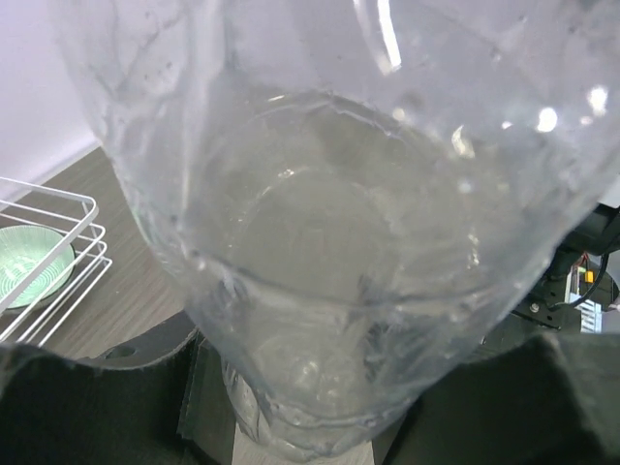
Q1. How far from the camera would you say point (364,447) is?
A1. Estimated at 15.0 inches.

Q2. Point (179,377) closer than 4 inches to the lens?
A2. yes

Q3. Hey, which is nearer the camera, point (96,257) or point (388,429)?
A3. Point (388,429), by the look of it.

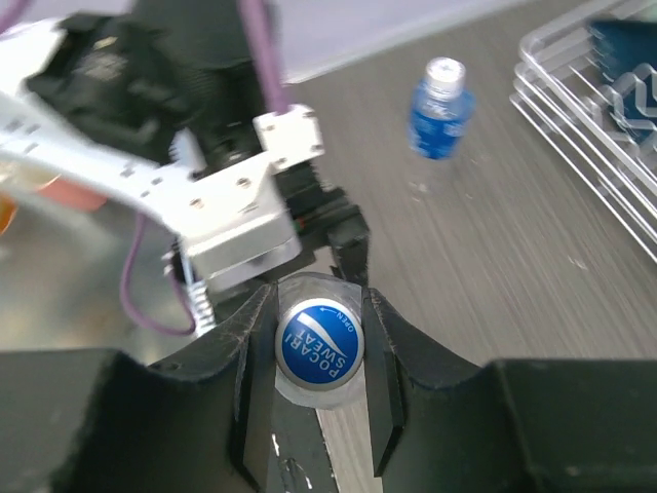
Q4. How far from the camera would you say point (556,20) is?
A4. Estimated at 24.6 inches.

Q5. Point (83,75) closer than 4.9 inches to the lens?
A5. no

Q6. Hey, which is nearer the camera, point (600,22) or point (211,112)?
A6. Point (211,112), by the look of it.

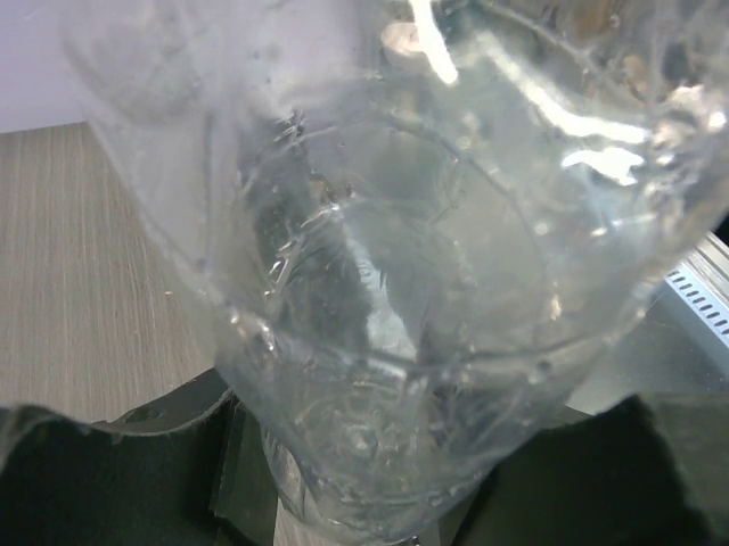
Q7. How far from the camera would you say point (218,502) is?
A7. Estimated at 2.8 inches.

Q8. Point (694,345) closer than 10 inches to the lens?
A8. no

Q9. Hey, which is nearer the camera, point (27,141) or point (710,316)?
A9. Point (710,316), by the look of it.

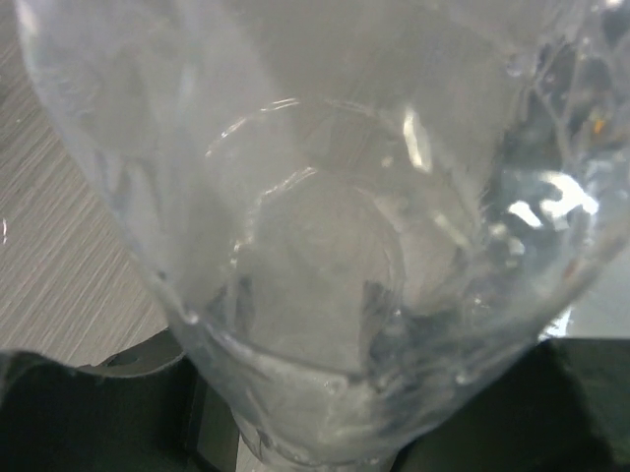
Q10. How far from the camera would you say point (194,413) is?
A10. Estimated at 2.8 inches.

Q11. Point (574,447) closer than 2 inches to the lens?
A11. yes

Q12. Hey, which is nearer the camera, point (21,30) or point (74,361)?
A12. Point (74,361), by the look of it.

